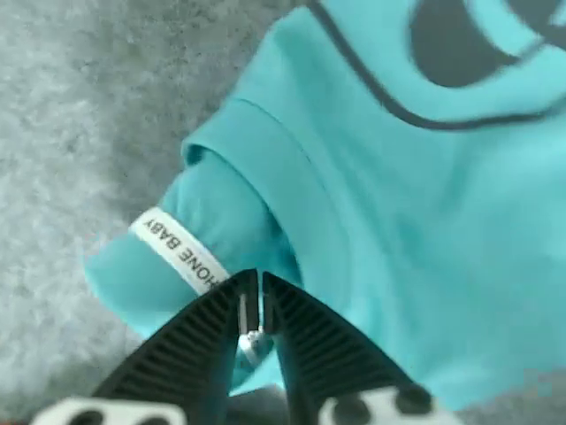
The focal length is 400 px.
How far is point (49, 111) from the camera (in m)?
0.147
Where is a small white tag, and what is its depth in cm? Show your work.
Location: (156, 227)
Edges: (168, 263), (193, 236)
Apparent span = sqrt((193 - 168)**2 + (263 - 236)**2) = 37 px
Physical span ~ 1.2 cm
Distance from the camera = focal length * physical span / apparent span = 400 * 1.2 / 37 = 13.0 cm
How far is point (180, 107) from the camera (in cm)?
14.6
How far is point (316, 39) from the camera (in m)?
0.137
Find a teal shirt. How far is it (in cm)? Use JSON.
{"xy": [393, 130], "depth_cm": 14.7}
